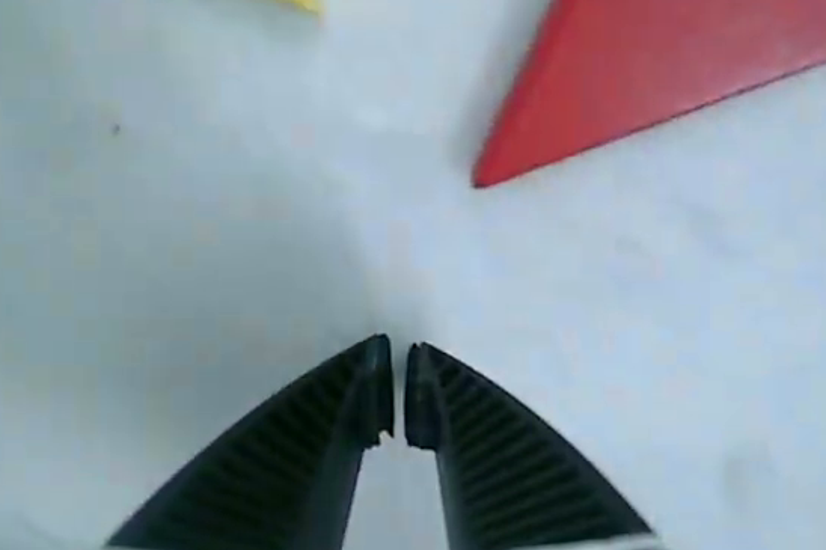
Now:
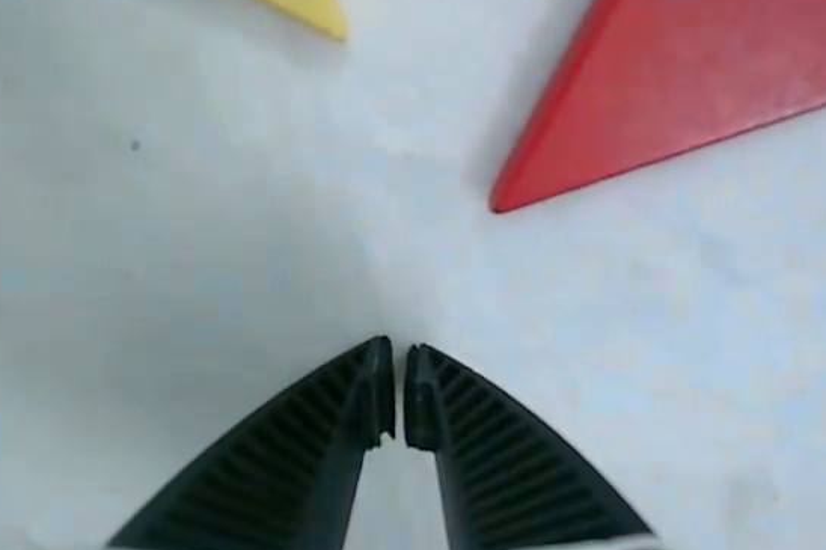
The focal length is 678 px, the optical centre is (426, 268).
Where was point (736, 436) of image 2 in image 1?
[732, 409]
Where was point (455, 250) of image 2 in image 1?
[441, 228]
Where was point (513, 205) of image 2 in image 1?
[495, 180]
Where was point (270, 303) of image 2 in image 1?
[259, 286]
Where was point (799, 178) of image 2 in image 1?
[788, 144]
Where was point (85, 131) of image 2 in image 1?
[68, 120]
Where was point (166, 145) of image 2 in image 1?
[148, 131]
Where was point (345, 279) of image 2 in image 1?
[332, 260]
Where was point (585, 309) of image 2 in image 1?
[574, 284]
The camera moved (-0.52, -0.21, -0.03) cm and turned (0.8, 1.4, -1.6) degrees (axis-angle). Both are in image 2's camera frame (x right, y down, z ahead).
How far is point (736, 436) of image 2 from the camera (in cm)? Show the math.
In image 1: (732, 409)
Lens distortion: small
With the camera's turn undone = (732, 409) rotated by (-0.8, -1.4, 1.6) degrees = (709, 426)
Parallax in x = 709 − 736 = -27 px
Pixels from centre = 709 − 426 = 283 px
Depth = (focal length × move right − pixels from centre × move ahead) ÷ parallax = (678 × (-0.52) − 283 × (-0.03)) ÷ (-27) = (-352.56 − (-8.49)) ÷ (-27) = -344.07 ÷ (-27) = 12.7 cm
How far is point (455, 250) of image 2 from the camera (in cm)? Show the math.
In image 1: (441, 228)
Lens distortion: small
With the camera's turn undone = (441, 228) rotated by (-0.8, -1.4, 1.6) degrees = (425, 238)
Parallax in x = 425 − 455 = -30 px
Pixels from centre = 425 − 426 = -1 px
Depth = (focal length × move right − pixels from centre × move ahead) ÷ parallax = (678 × (-0.52) − (-1) × (-0.03)) ÷ (-30) = (-352.56 − 0.03) ÷ (-30) = -352.59 ÷ (-30) = 11.8 cm
